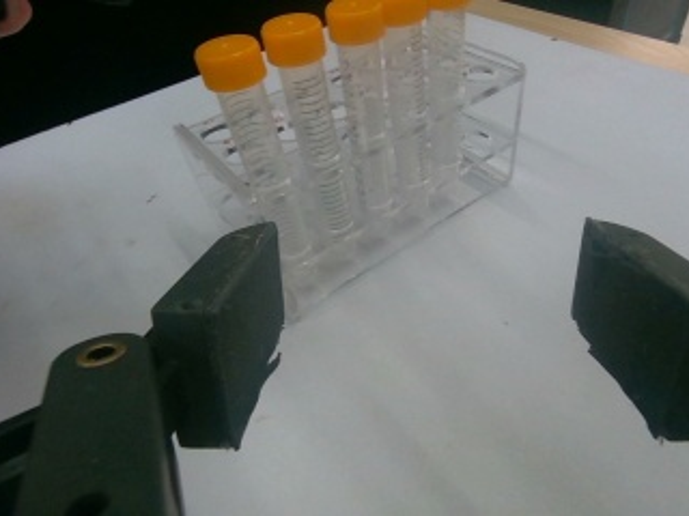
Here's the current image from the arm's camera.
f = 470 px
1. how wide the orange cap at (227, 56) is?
I'd estimate 1.9 cm.
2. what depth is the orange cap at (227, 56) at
14.4 cm from the camera.
